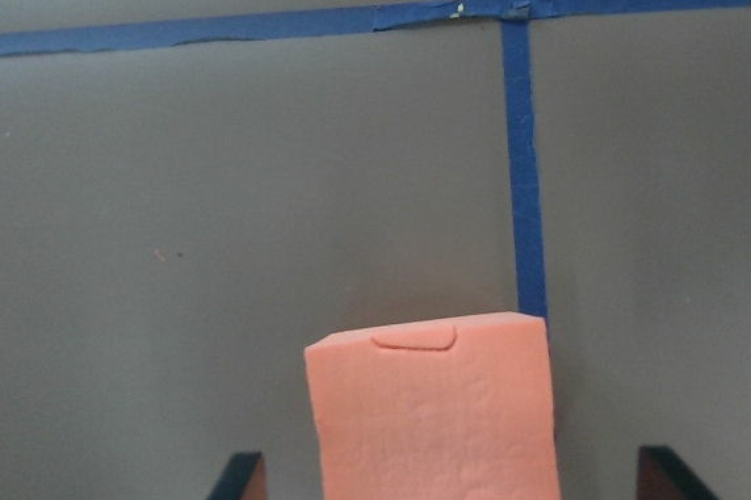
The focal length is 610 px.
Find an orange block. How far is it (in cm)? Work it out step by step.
Pixel: (435, 411)
Edge pixels: (321, 456), (552, 432)
Size in the image = sqrt((552 - 321)^2 + (456 - 432)^2) = 232 px
Real size: about 5.7 cm
Depth = focal length * real size / size in the image = 610 * 5.7 / 232 = 15.0 cm
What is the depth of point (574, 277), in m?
0.210
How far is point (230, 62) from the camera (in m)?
0.217
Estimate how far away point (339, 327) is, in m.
0.211
